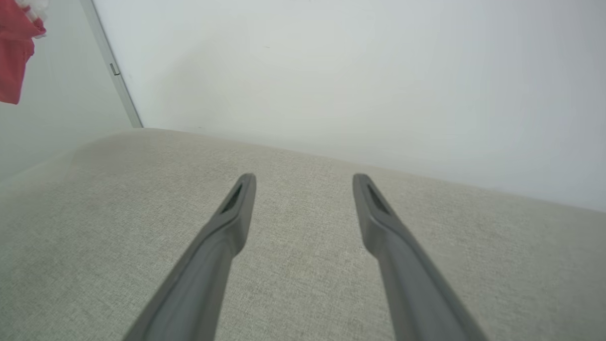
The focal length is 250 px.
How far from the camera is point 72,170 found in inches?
16.09

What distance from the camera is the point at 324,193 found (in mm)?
333

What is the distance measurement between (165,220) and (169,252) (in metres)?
0.053

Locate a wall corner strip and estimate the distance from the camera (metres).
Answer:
[111, 69], 0.730 metres

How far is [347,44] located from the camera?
462mm

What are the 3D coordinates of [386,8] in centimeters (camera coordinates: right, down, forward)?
(14.2, -27.7, 41.0)

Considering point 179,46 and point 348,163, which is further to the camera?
point 179,46

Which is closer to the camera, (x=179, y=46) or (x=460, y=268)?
(x=460, y=268)

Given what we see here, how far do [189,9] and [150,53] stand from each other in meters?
0.205

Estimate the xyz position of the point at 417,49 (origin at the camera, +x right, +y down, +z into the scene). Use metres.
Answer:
(0.199, -0.212, 0.423)

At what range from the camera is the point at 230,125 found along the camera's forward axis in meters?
0.682

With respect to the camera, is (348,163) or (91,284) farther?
(348,163)

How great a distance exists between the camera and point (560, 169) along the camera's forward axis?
1.402 feet

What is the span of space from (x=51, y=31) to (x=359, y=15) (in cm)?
76.4

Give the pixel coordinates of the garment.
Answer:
[3,59]

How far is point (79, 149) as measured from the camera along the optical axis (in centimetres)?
49.0

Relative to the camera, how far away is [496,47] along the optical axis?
38.0 centimetres

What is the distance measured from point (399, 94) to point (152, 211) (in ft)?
1.497

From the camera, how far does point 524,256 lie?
24.4cm
